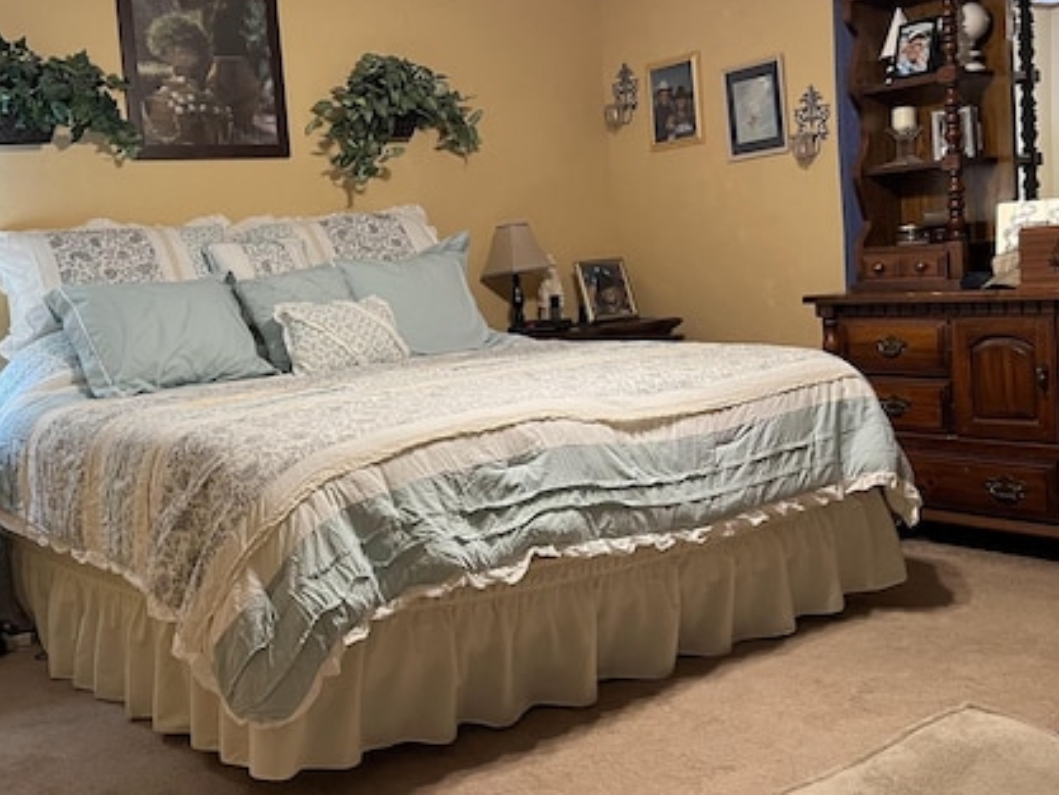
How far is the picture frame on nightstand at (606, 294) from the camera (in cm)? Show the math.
Opposite edges: (602, 258), (612, 321)
Physical size ≈ 28.2 cm
Size in the image = √((612 − 602)² + (321 − 258)²) = 64 px
Focal length ≈ 1170 px
Depth = focal length × physical size / size in the image = 1170 × 28.2 / 64 = 515.5 cm
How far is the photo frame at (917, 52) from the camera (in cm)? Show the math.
Opposite edges: (913, 21), (913, 76)
Physical size ≈ 18.5 cm
Size in the image = 76 − 21 = 55 px
Depth = focal length × physical size / size in the image = 1170 × 18.5 / 55 = 393.5 cm
